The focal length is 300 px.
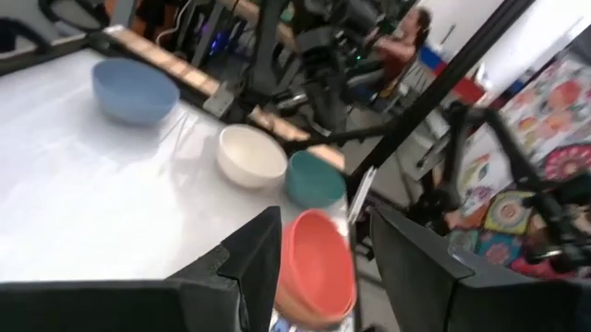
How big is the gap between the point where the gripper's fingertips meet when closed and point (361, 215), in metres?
0.823

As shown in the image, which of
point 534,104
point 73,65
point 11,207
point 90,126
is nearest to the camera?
point 11,207

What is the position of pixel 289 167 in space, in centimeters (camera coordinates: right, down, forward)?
(-1.9, -0.2, 66.4)

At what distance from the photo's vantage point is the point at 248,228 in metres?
0.086

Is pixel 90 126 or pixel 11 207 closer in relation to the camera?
pixel 11 207

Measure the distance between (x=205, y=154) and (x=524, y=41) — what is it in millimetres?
4404

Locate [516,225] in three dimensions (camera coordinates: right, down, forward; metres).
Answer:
(1.650, 0.433, 2.237)

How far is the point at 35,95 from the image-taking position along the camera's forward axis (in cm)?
51.6

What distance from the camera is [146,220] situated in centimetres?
46.6

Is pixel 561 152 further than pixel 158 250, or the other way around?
pixel 561 152

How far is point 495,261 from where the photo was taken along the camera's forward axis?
223.5 cm

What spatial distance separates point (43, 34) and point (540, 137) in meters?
3.195

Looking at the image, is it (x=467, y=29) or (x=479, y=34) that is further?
(x=467, y=29)

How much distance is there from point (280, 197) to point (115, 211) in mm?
338

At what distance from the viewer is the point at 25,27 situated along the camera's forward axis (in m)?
0.587

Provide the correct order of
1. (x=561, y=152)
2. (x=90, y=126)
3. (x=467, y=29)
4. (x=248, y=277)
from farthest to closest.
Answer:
1. (x=467, y=29)
2. (x=561, y=152)
3. (x=90, y=126)
4. (x=248, y=277)

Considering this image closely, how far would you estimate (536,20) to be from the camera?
350.3 centimetres

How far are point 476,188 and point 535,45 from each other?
6.921ft

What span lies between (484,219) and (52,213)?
9.479 feet

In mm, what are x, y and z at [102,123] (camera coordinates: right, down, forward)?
(-367, -85, 558)

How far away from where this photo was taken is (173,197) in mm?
527

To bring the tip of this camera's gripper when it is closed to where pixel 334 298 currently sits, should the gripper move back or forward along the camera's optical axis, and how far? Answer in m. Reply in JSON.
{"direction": "forward", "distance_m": 0.328}

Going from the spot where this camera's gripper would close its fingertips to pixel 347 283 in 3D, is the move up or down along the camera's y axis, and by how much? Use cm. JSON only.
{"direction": "down", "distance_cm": 15.8}

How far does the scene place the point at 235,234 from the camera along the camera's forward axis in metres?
0.081

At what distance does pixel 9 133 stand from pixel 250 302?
0.570m

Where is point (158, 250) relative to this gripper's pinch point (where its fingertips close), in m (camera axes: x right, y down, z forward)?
(-0.219, 0.104, 0.335)

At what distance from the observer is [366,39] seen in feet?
1.579
